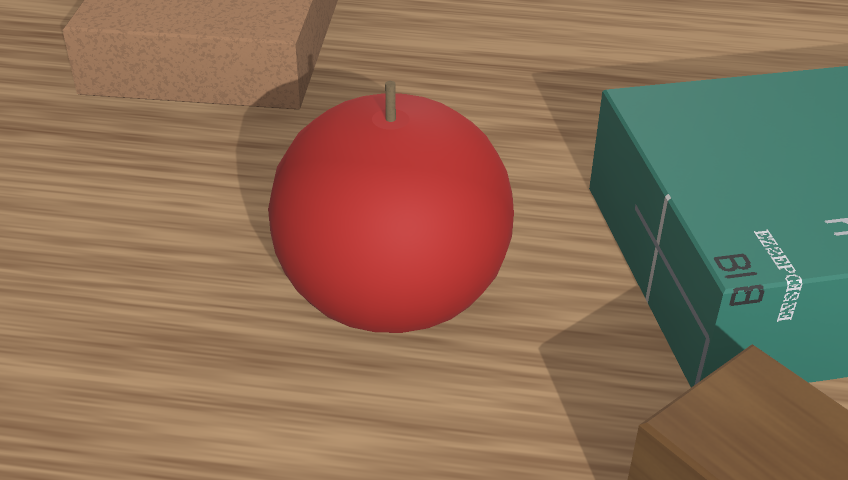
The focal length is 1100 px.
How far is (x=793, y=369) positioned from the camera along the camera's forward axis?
0.909 ft

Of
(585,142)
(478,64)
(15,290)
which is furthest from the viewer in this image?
(478,64)

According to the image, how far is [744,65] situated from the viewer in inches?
15.91

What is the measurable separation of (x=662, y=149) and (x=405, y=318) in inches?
3.39

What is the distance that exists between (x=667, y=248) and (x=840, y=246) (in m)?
0.042

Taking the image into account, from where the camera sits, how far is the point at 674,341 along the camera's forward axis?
0.288 meters

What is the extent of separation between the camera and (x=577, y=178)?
34.9 centimetres

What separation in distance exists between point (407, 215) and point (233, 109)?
14.2cm

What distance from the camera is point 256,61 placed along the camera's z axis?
36.7cm

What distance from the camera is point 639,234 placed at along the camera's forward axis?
30.4cm

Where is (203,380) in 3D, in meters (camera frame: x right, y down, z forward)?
(-0.056, 0.036, 0.281)

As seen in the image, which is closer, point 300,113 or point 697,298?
point 697,298

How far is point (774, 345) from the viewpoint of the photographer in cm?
27.0

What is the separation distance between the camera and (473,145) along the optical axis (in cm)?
27.0

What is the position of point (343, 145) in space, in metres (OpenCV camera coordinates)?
(-0.019, -0.023, 0.264)

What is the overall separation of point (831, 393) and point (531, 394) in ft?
0.252

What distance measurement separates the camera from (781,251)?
265 millimetres

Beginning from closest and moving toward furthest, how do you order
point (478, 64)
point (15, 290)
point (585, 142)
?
1. point (15, 290)
2. point (585, 142)
3. point (478, 64)

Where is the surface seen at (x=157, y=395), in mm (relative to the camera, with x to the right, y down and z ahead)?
(-67, 39, 277)

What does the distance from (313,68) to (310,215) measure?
146mm

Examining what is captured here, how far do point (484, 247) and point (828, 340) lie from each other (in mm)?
89

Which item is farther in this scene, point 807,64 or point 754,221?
point 807,64
